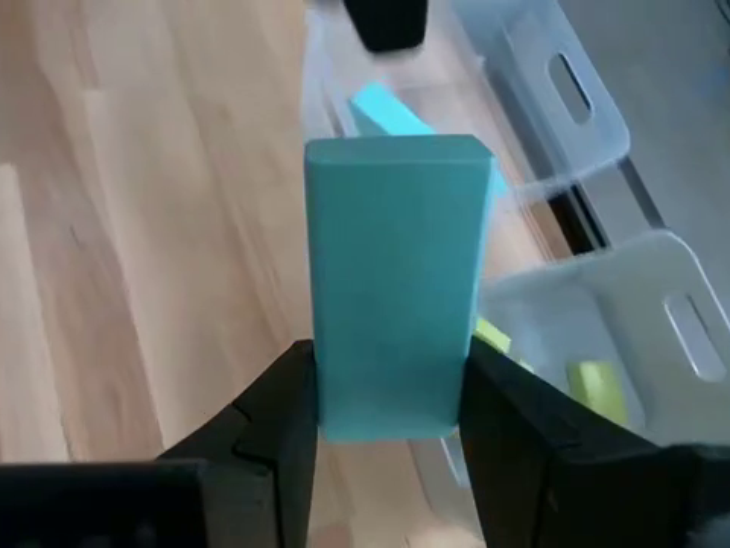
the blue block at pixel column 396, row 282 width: 0.029 m
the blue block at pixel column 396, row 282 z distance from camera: 0.085 m
